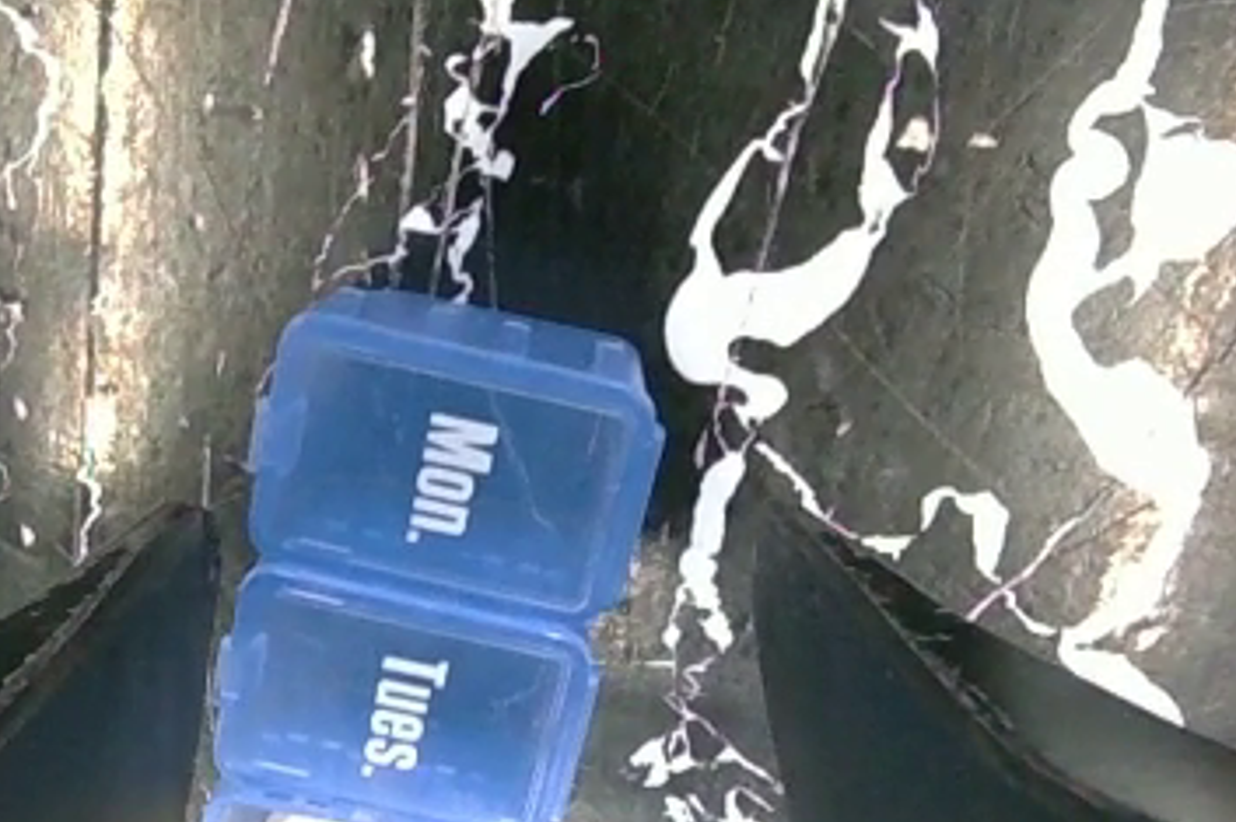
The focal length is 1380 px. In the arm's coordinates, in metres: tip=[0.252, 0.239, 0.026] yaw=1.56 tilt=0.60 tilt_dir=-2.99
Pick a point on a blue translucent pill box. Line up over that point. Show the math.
Blue translucent pill box: at (418, 662)
Spot straight below the gripper: (484, 522)
Error right in the picture ≈ -0.007 m
Error up in the picture ≈ -0.013 m
Picture right, in the arm's axes = (cos(yaw), sin(yaw)) = (cos(1.56), sin(1.56)) = (0.011, 1.000)
Picture up, in the arm's axes = (-sin(yaw), cos(yaw)) = (-1.000, 0.011)
Move = error right * picture right + error up * picture up = -0.007 * (0.011, 1.000) + (-0.013) * (-1.000, 0.011) = (0.013, -0.007) m
New position = tip + move = (0.252, 0.239) + (0.013, -0.007) = (0.265, 0.232) m
Distance to move = sqrt(0.013^2 + (-0.007)^2) = 0.015 m
Lined up before moving (within 0.02 m)? 0.015 < 0.02, so yes
